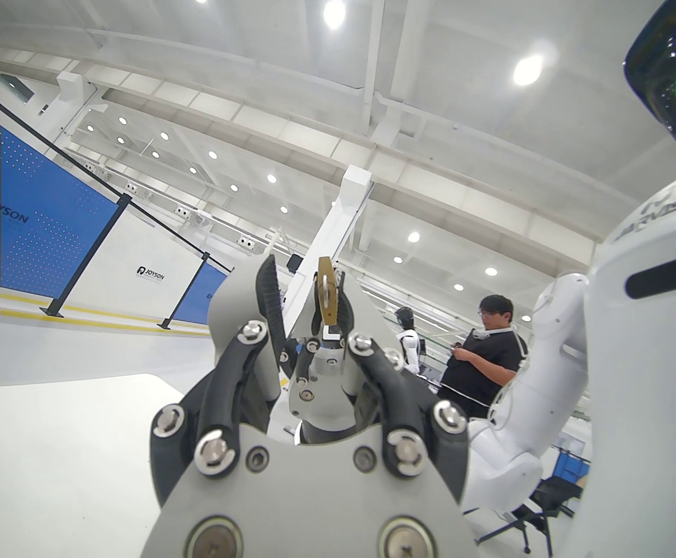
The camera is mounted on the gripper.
Question: What's the length of the vector from the surface at 48,175 to the surface at 130,200 (feet)?
Answer: 2.1 ft

Question: Where along the depth axis is the surface at 49,183, counting from the camera (feet)?
Answer: 5.1 ft

Question: What distance separates the surface at 68,228 from the surface at 121,419 (feet)?
Answer: 7.0 ft

Question: What's the depth of the surface at 48,175 in this frame (feet)?
Answer: 5.0 ft

Question: Which one's further back, the surface at 130,200 or the surface at 121,419?
Answer: The surface at 130,200

Question: The surface at 68,321 is how far from the camera (feet)?
Answer: 6.3 ft

Question: distance from camera to the surface at 68,228 (feet)?
Answer: 5.9 ft

Question: How far away from the viewer does the surface at 119,273 sit (feet)?
Answer: 7.8 ft

